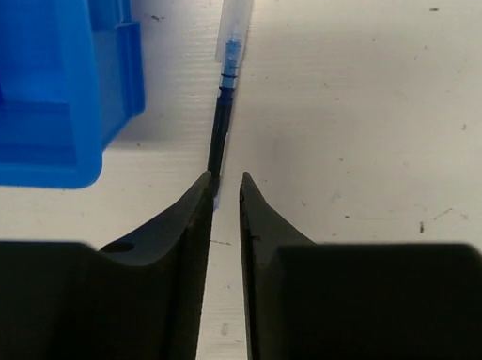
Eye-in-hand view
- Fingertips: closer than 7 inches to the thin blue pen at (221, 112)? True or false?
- True.
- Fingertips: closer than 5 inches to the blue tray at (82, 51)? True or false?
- True.
